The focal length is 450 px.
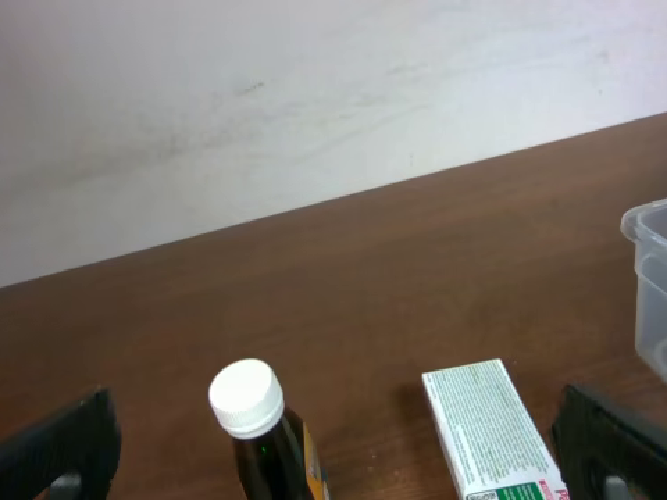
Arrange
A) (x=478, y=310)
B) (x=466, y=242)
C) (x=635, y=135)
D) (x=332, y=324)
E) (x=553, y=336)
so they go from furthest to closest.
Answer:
(x=635, y=135) > (x=466, y=242) > (x=332, y=324) > (x=478, y=310) > (x=553, y=336)

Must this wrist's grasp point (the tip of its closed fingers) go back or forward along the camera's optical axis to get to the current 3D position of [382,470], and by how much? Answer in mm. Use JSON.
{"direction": "forward", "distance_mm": 175}

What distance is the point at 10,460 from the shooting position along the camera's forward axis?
6.6cm

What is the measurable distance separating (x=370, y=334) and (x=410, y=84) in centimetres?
35.7

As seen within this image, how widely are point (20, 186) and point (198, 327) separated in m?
0.360

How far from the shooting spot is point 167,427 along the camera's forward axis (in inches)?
13.61

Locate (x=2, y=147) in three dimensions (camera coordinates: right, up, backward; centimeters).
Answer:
(-42.4, 13.1, -58.0)

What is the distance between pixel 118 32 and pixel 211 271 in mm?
301

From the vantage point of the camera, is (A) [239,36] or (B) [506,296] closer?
(B) [506,296]

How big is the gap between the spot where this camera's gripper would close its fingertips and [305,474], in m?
0.129

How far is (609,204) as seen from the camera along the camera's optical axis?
1.509 ft

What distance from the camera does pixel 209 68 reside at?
55.5 cm

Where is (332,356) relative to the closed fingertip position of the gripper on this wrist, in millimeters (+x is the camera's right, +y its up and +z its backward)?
(-1, -53, -274)

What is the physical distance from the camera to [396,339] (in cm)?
36.7

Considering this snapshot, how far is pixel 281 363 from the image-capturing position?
0.376m

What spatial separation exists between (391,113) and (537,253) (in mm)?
282

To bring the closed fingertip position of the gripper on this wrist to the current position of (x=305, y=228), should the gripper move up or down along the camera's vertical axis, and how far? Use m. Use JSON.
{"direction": "up", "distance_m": 0.062}

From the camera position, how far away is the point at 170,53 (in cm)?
54.4

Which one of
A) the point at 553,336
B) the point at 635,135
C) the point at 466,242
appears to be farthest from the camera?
the point at 635,135

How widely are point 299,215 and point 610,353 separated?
419 millimetres

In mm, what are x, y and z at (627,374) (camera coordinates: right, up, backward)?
(190, -80, -285)

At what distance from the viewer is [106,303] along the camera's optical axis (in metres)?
0.545

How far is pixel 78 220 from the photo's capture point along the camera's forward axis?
2.079ft

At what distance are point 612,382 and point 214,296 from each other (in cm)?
37.8

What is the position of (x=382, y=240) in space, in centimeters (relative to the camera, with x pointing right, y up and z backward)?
(5.6, 1.0, -51.0)

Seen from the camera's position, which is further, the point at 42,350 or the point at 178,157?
the point at 178,157

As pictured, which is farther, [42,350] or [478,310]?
[42,350]
